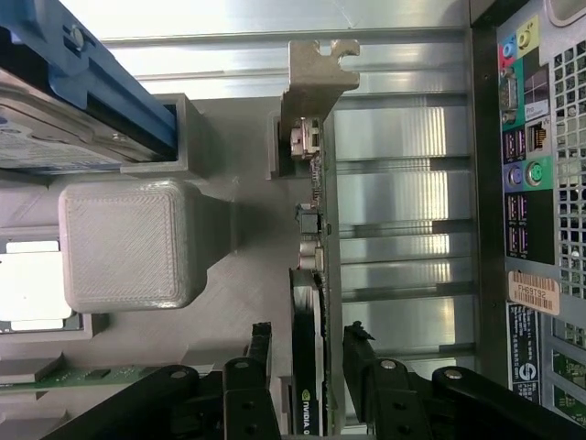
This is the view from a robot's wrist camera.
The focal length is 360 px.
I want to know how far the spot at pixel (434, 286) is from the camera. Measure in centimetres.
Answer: Depth: 22.6 cm.
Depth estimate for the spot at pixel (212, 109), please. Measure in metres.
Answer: The camera is 0.215 m from the spot at pixel (212, 109).
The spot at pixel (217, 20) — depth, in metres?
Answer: It's roughly 0.219 m from the lens.
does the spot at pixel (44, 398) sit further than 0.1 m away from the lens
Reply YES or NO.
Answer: YES.
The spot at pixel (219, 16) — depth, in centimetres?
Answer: 21.9 cm.
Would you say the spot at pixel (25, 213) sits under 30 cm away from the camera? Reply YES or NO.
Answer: YES.
